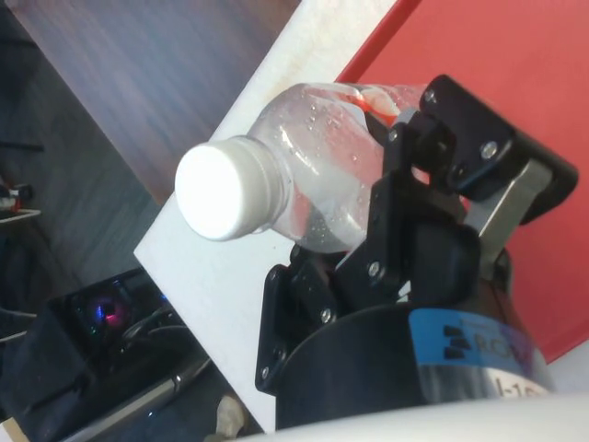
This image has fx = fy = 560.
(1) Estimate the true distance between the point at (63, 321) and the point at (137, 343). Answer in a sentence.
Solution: They're about 0.6 ft apart.
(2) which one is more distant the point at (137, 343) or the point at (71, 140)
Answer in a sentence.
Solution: My answer is the point at (71, 140).
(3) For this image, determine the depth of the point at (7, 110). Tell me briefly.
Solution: 7.0 ft or so.
